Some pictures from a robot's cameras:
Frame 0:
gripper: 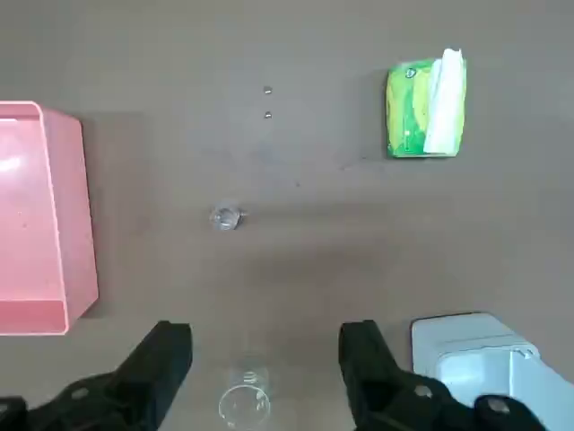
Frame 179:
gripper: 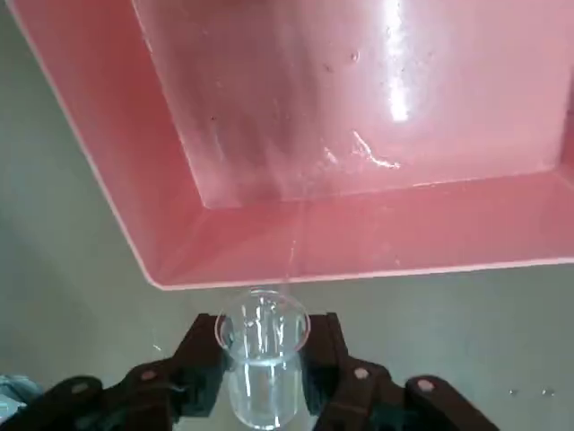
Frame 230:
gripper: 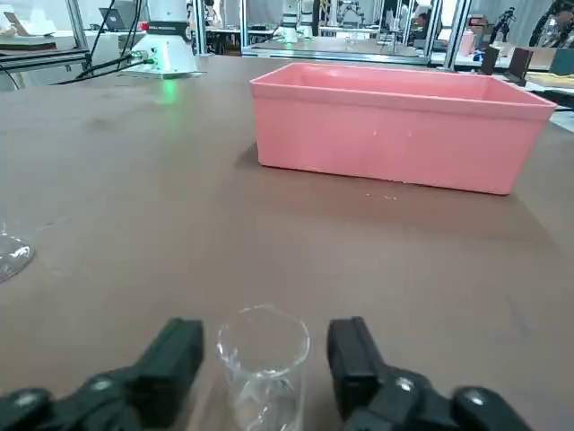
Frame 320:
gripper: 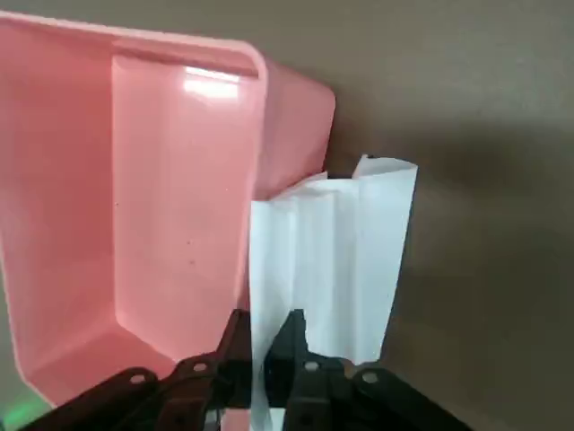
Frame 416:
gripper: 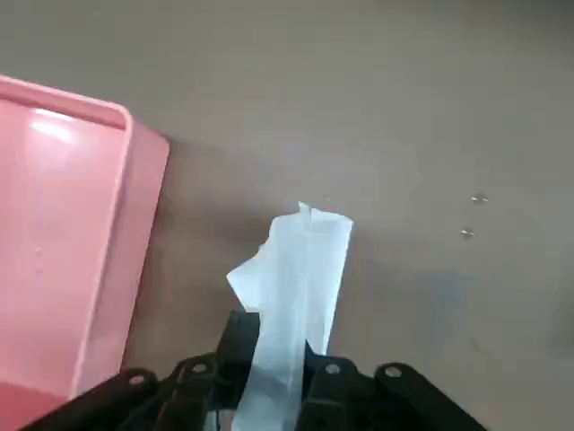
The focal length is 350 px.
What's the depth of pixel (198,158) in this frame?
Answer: The depth is 36.1 cm.
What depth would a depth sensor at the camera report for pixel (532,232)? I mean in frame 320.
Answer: Roughly 19.3 cm.
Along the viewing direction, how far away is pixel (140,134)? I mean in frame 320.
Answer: Estimated at 31.7 cm.
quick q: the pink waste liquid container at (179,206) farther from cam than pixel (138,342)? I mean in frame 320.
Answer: No.
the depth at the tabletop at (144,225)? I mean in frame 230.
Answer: 30.9 cm, roughly.
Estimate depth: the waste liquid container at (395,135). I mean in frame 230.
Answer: Somewhere near 38.1 cm.
